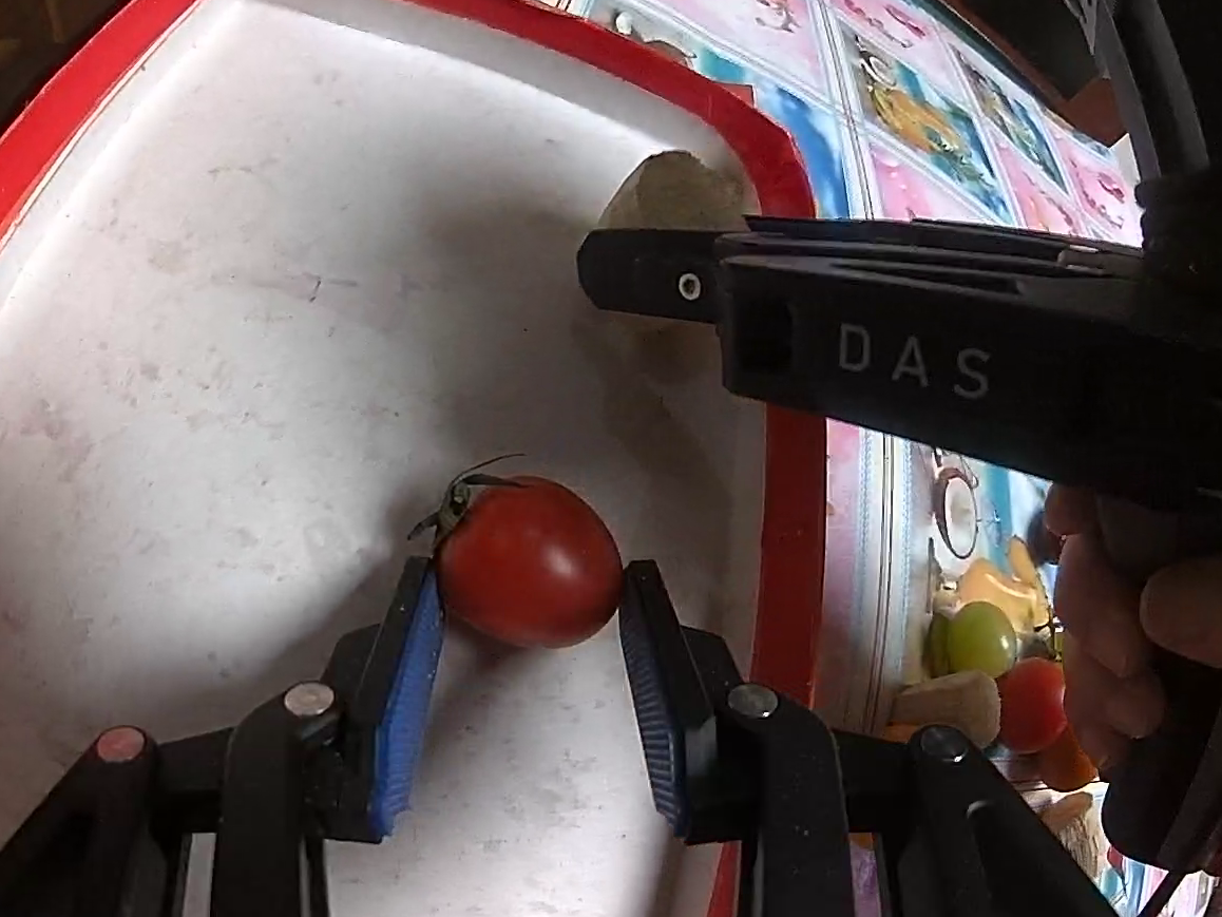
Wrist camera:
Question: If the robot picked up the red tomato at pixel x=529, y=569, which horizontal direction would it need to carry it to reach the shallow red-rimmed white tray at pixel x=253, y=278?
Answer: Left.

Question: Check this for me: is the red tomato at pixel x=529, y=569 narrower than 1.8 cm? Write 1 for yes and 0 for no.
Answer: 0

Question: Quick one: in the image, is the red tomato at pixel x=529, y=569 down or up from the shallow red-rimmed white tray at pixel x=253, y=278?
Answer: Down.

